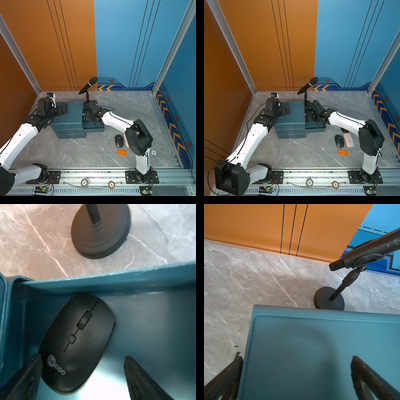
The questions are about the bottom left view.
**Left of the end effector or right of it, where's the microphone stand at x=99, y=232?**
right

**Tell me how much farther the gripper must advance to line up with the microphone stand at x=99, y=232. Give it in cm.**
roughly 16.4 cm

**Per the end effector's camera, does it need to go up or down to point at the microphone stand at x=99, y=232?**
up

